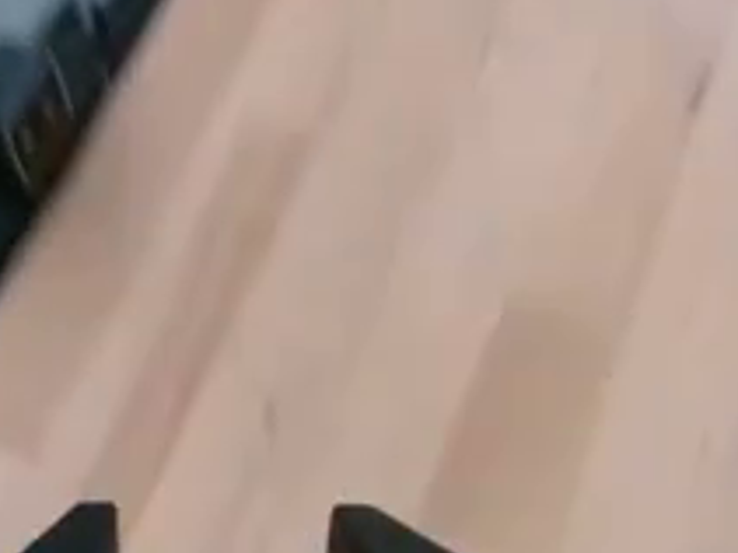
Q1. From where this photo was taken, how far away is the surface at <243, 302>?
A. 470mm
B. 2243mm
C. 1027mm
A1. A. 470mm

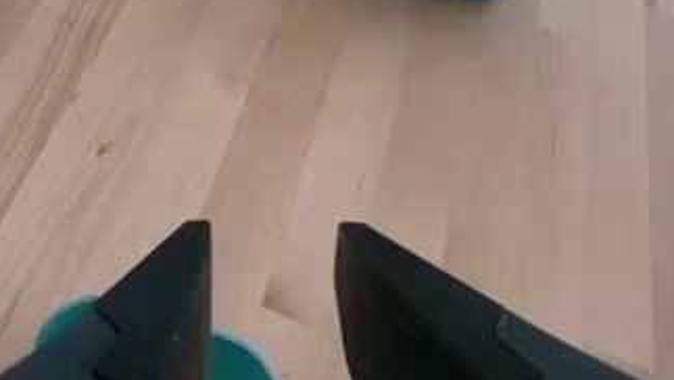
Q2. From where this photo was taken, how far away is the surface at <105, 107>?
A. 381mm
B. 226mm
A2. A. 381mm

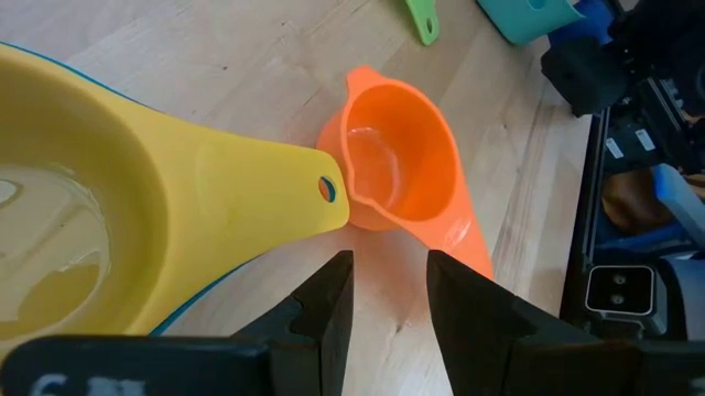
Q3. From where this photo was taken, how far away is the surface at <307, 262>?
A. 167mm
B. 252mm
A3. A. 167mm

